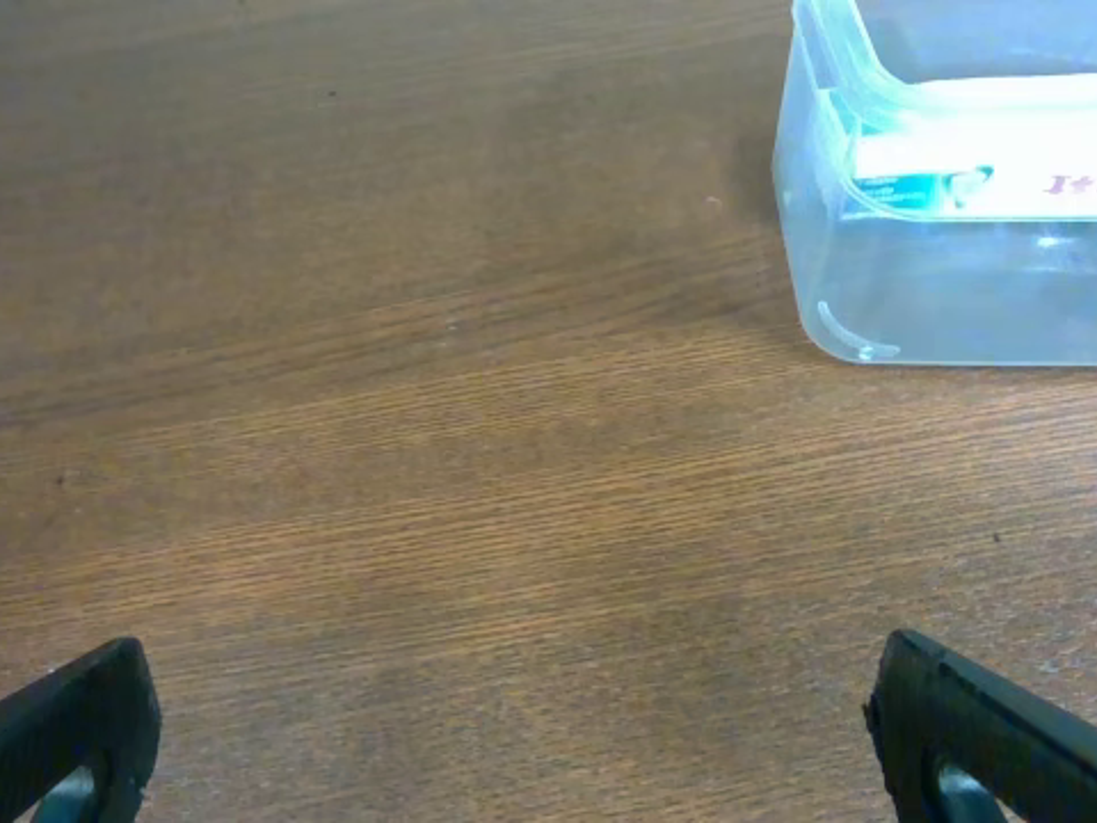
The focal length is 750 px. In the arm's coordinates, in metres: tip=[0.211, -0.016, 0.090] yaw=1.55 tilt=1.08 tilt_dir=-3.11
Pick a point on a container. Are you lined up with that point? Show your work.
Container: pixel (828, 298)
Going straight down, the gripper lands at: (556, 800)
Error right in the picture ≈ 0.099 m
Error up in the picture ≈ 0.158 m
Picture right, in the arm's axes = (cos(yaw), sin(yaw)) = (cos(1.55), sin(1.55)) = (0.021, 1.000)
Picture up, in the arm's axes = (-sin(yaw), cos(yaw)) = (-1.000, 0.021)
Move = error right × picture right + error up × picture up = 0.099 × (0.021, 1.000) + 0.158 × (-1.000, 0.021) = (-0.156, 0.102) m
Target = tip + move = (0.211, -0.016) + (-0.156, 0.102) = (0.055, 0.086) m
Length of the move = √((-0.156)² + 0.102²) = 0.186 m
Lined up (within 0.02 m)? 0.186 ≥ 0.02, so no
